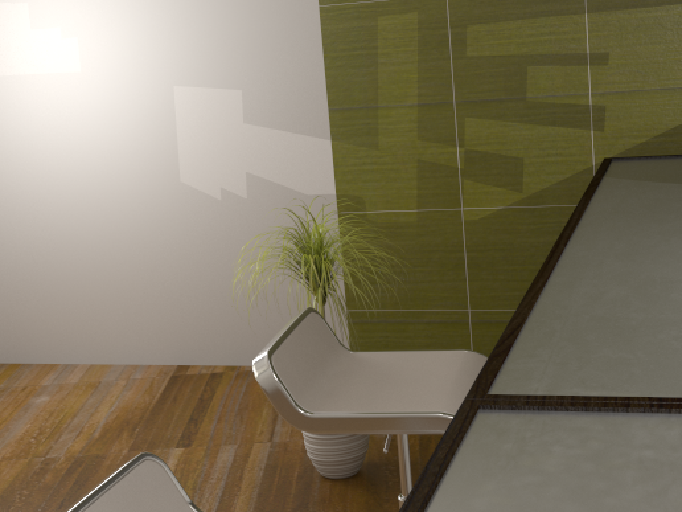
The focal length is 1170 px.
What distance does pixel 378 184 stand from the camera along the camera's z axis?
473 centimetres

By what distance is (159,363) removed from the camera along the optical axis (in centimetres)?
522

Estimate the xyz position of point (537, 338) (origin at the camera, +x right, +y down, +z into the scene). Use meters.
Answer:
(0.21, 0.09, 1.25)

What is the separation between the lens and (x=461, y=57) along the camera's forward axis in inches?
178

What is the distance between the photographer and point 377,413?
2.20 metres

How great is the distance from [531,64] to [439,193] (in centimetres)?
63

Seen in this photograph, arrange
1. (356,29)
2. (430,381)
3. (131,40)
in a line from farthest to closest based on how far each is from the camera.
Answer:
(131,40) → (356,29) → (430,381)

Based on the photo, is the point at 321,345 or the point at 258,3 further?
the point at 258,3

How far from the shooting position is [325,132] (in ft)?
15.6

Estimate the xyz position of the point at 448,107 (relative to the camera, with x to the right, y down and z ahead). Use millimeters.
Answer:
(422, -580, 4573)

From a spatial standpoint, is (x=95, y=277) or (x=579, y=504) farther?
(x=95, y=277)

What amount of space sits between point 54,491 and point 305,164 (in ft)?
5.47

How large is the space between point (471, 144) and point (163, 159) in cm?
133

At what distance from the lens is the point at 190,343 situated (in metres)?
5.15

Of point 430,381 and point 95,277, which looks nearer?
point 430,381

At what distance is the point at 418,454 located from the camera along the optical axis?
12.9ft

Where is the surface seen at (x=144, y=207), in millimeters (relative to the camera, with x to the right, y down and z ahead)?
(-850, -213, 5070)

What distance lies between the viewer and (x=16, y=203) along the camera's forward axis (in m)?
5.26

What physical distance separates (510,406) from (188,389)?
390cm

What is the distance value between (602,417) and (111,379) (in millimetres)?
4264

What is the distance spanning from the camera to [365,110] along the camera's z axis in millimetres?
4674

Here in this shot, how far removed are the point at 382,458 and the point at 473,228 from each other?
113cm

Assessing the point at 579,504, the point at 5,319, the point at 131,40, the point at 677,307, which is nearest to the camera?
the point at 579,504
